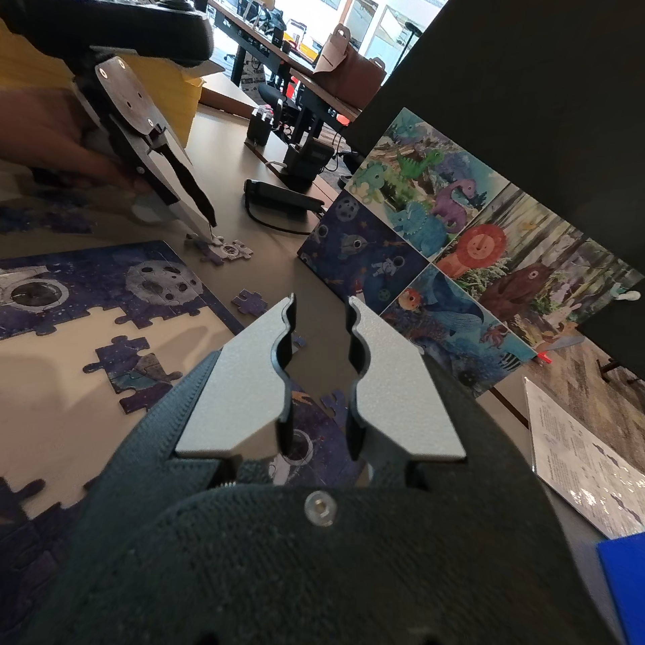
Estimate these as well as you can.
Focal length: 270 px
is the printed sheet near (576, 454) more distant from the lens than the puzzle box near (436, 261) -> yes
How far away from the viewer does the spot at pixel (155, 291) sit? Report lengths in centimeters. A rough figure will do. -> 24
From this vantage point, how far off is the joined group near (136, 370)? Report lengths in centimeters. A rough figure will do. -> 19
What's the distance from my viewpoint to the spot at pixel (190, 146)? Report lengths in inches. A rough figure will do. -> 18
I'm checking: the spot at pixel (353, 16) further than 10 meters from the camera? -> no
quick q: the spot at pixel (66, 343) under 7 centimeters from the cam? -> no
